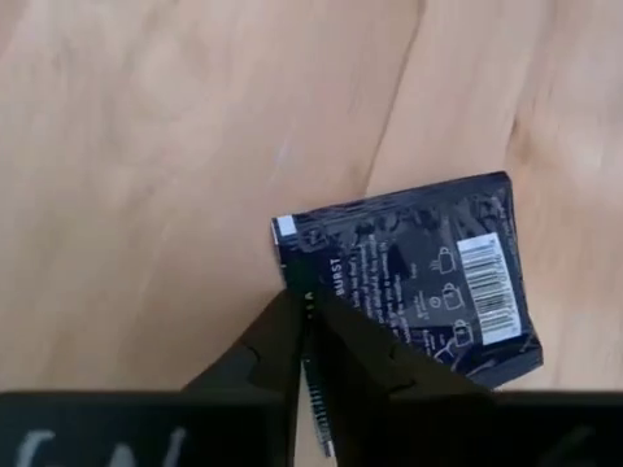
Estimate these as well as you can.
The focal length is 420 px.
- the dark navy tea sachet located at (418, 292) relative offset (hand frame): 1 in right, 0 in up and 0 in back.
